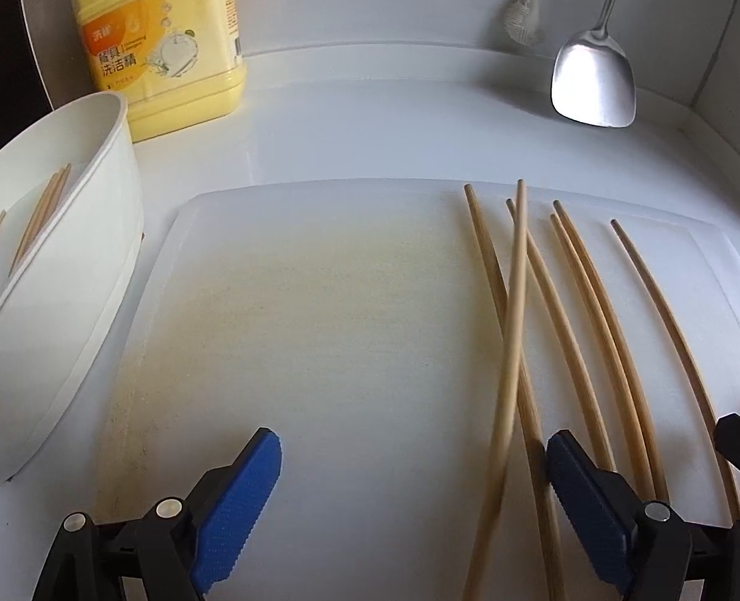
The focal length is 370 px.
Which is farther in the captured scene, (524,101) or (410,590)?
(524,101)

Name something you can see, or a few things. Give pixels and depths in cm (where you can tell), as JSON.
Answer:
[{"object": "white cutting board", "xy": [323, 315], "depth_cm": 15.0}, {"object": "brush", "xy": [527, 24], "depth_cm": 26.7}, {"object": "yellow dish soap bottle", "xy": [162, 30]}, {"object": "white oval bowl", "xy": [80, 303]}, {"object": "metal spatula", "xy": [593, 79], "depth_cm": 25.1}]

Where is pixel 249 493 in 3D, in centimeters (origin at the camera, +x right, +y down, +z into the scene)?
(-3.4, 5.0, 8.6)

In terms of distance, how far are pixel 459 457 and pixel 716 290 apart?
0.20 meters

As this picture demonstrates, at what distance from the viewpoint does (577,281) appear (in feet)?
0.52

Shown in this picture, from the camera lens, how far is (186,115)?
0.28 metres

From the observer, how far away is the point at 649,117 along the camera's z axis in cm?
33.4

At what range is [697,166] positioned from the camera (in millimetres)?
278

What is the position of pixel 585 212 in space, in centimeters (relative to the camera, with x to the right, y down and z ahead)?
(12.5, -5.5, 19.1)

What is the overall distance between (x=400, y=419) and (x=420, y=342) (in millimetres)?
32

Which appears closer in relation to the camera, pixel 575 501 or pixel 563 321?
pixel 575 501

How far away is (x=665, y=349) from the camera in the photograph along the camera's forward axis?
0.445 feet

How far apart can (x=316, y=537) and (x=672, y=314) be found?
0.637 ft

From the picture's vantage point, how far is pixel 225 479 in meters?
0.08

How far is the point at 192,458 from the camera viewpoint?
0.12 meters

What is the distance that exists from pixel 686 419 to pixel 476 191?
16.1 cm

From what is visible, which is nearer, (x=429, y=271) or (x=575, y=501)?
(x=575, y=501)

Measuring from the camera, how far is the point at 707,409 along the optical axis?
115mm
